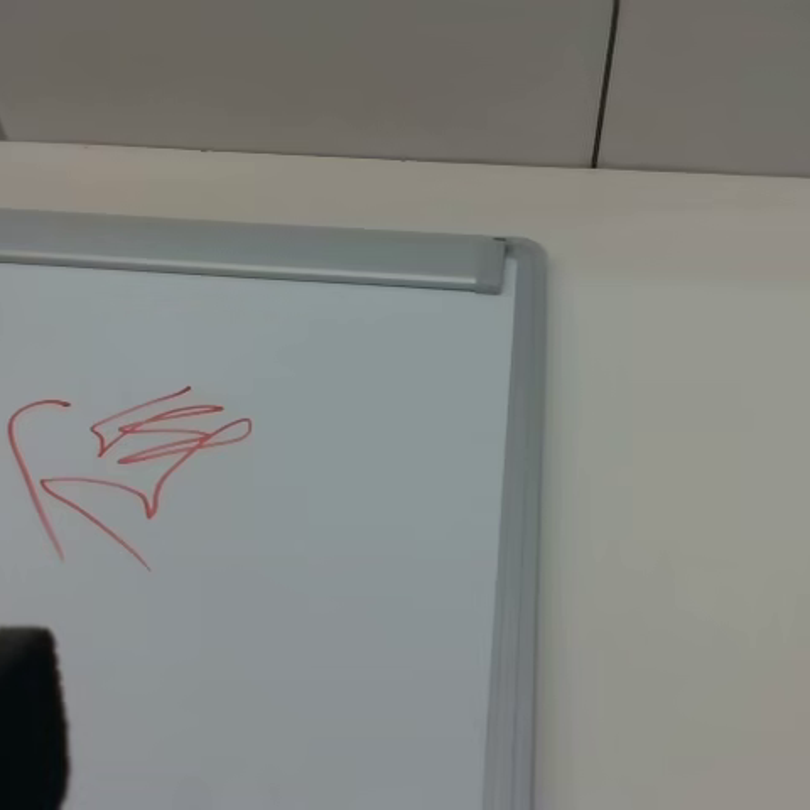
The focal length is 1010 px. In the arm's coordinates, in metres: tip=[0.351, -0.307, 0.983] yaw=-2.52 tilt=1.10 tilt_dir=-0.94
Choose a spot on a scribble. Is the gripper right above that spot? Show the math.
Scribble: at (122, 464)
Going straight down, the gripper lands: below the picture
Gap right in the picture ≈ -0.122 m
Gap up in the picture ≈ 0.187 m
Picture right, in the arm's axes = (cos(yaw), sin(yaw)) = (cos(-2.52), sin(-2.52)) = (-0.813, -0.582)
Picture up, in the arm's axes = (-sin(yaw), cos(yaw)) = (0.582, -0.813)
Move = gap right · picture right + gap up · picture up = -0.122 · (-0.813, -0.582) + 0.187 · (0.582, -0.813) = (0.208, -0.081) m
New position = tip + move = (0.351, -0.307) + (0.208, -0.081) = (0.559, -0.388) m
Length of the move = √(0.208² + (-0.081)²) = 0.223 m
Lined up (within 0.02 m)? 0.223 ≥ 0.02, so no
